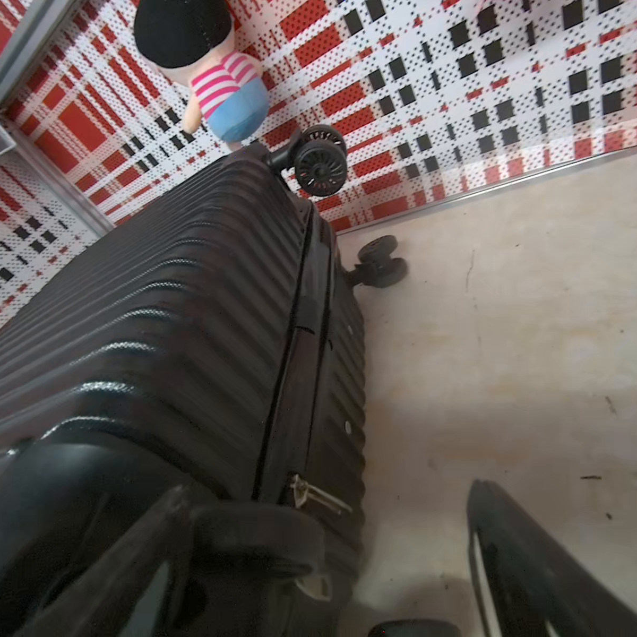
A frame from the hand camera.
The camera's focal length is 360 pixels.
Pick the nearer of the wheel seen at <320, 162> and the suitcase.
The suitcase.
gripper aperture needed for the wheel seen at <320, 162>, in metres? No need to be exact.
0.05 meters.
